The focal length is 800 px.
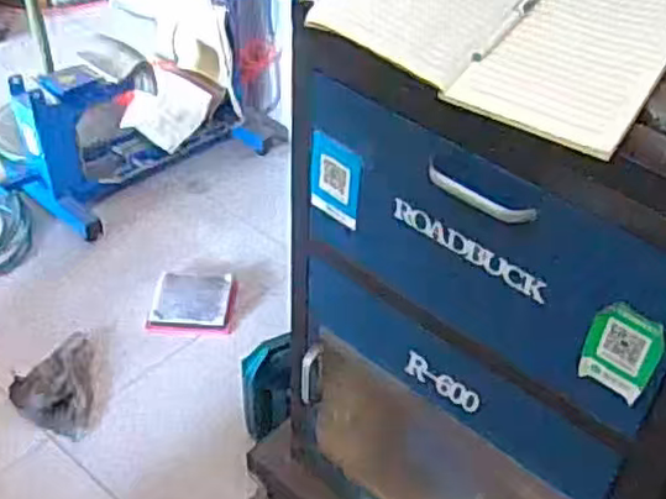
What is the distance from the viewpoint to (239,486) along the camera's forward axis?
1.733m

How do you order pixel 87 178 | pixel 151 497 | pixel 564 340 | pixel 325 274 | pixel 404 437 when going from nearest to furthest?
1. pixel 564 340
2. pixel 325 274
3. pixel 404 437
4. pixel 151 497
5. pixel 87 178

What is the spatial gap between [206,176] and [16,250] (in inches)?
21.92

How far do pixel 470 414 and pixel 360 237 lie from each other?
0.284 meters

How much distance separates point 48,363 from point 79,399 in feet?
0.440

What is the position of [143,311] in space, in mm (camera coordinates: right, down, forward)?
(-468, 159, 2096)

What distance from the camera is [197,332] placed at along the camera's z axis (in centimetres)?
205.3

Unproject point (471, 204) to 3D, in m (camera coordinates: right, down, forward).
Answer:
(0.154, -0.049, 0.868)

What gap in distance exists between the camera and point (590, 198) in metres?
0.778

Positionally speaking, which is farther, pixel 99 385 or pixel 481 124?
pixel 99 385

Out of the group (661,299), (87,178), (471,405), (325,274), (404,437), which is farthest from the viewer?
(87,178)

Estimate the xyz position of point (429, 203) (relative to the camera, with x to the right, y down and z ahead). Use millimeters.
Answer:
(116, -54, 930)

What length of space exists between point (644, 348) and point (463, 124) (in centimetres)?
30.1

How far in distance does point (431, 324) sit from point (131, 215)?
1.452 meters

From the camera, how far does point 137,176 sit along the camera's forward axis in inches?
94.56

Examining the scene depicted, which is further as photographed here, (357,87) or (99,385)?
(99,385)

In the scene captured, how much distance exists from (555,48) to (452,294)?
1.112ft

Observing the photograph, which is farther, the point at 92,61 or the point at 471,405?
the point at 92,61

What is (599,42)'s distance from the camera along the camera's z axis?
30.45 inches

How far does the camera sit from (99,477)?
69.46 inches

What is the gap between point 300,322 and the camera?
4.177 ft

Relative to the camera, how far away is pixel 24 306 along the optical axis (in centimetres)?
210.4

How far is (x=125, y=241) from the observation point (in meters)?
2.265
